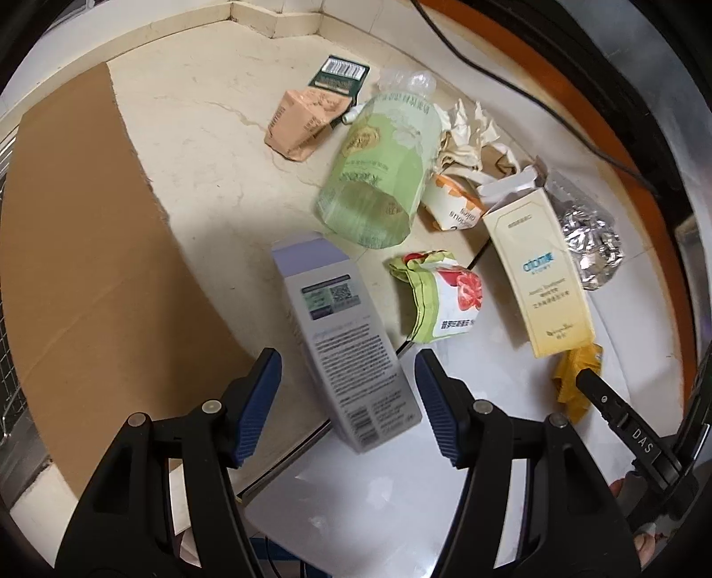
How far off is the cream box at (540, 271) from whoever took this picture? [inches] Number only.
5.9

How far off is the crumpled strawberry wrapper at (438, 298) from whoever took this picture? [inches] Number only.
5.6

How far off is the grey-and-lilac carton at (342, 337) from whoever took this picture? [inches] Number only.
4.3

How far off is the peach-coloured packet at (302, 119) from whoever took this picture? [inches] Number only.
6.0

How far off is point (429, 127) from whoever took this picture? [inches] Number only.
6.1

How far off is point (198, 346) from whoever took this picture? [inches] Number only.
4.5

